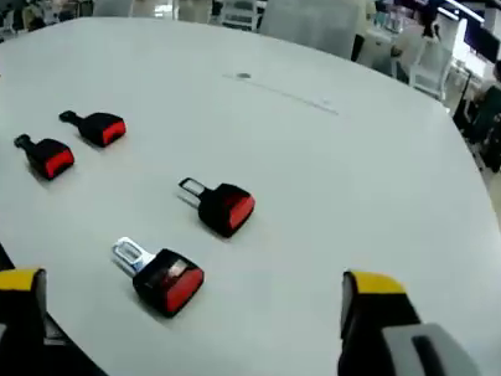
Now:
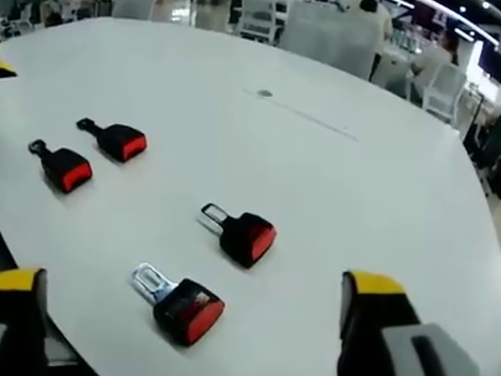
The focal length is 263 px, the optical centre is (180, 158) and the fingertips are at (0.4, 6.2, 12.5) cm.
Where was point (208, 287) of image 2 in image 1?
[187, 255]
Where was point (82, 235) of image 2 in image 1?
[65, 217]
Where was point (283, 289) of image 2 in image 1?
[265, 257]
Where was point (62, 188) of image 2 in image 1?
[46, 175]
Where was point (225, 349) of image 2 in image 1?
[207, 318]
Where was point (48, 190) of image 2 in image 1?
[33, 178]
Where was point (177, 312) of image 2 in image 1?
[157, 282]
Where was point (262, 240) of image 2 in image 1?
[240, 208]
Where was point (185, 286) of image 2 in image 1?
[163, 255]
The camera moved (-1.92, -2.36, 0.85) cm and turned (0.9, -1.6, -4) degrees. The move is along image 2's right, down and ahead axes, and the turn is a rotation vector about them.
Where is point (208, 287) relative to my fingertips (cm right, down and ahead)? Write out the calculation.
In image 1: (187, 255)
Lens distortion: too large to triangulate
Estimated depth ≈ 23.4 cm
Right of the camera ≈ 2.8 cm
Down from the camera ≈ 12.5 cm
From the fingertips = (right, down, depth) - fingertips = (2.8, 12.5, 23.4) - (0.4, 6.2, 12.5) = (2.4, 6.3, 10.9) cm
Is that point where the fingertips would close? no
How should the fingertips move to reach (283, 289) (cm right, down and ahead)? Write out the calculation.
In image 1: (265, 257)
Lens distortion: too large to triangulate
Estimated depth ≈ 22.9 cm
Right of the camera ≈ 10.5 cm
Down from the camera ≈ 13.3 cm
From the fingertips = (right, down, depth) - fingertips = (10.5, 13.3, 22.9) - (0.4, 6.2, 12.5) = (10.1, 7.1, 10.4) cm
Is that point where the fingertips would close? no
